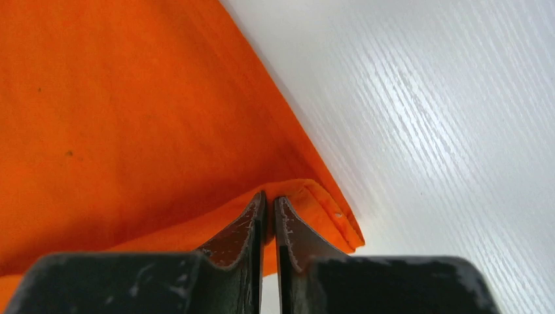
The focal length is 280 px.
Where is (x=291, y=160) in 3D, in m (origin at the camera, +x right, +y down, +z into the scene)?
(0.009, 0.001, 0.179)

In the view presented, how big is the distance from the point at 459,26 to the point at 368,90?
2.15 inches

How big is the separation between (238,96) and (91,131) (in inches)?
4.33

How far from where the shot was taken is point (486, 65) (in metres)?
0.148

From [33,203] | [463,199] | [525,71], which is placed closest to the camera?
[525,71]

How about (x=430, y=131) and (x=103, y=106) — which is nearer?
(x=430, y=131)

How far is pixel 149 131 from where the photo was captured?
0.619ft

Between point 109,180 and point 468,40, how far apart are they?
0.243 meters

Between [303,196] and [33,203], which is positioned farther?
[33,203]

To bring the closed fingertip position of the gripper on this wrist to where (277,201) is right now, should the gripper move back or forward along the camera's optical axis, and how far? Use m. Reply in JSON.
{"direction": "back", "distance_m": 0.019}

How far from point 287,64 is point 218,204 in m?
0.103

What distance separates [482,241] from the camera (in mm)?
177

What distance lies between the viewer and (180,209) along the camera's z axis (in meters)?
0.202

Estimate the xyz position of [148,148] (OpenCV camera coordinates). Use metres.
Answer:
(-0.088, -0.007, 0.193)

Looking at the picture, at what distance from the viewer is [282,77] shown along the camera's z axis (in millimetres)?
166

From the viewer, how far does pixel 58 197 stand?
217mm

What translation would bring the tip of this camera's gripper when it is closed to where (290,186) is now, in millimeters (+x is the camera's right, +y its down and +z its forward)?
(12, -4, 26)

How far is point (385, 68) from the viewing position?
156mm

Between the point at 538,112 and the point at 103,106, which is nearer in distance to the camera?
the point at 538,112

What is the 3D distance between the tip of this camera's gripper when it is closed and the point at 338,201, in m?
0.053

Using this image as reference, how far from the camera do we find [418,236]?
182 millimetres

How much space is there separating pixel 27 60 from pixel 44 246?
0.149 meters

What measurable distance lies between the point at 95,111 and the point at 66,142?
0.036 meters

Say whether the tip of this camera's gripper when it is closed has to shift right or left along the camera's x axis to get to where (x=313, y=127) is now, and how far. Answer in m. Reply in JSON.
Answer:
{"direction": "right", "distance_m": 0.026}

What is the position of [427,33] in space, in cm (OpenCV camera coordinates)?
(7.9, -6.6, 14.8)

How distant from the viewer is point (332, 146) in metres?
0.173

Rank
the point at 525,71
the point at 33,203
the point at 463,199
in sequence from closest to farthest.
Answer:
the point at 525,71
the point at 463,199
the point at 33,203
